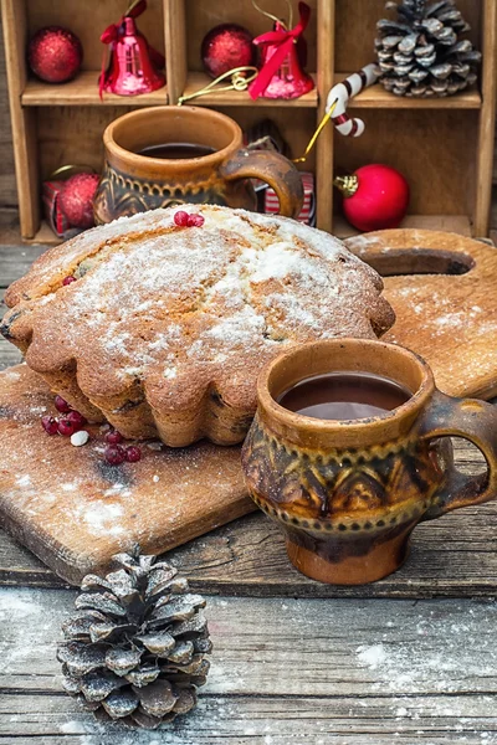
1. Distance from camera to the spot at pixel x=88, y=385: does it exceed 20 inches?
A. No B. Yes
B
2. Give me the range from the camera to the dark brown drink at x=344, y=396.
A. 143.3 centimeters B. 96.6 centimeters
B
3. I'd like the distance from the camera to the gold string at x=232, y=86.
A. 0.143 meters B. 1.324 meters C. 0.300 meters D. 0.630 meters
B
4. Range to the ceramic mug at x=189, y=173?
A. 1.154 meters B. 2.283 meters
A
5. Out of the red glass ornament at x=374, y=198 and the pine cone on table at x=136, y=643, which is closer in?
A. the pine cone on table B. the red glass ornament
A
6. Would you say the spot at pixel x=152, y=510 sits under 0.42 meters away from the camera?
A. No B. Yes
A
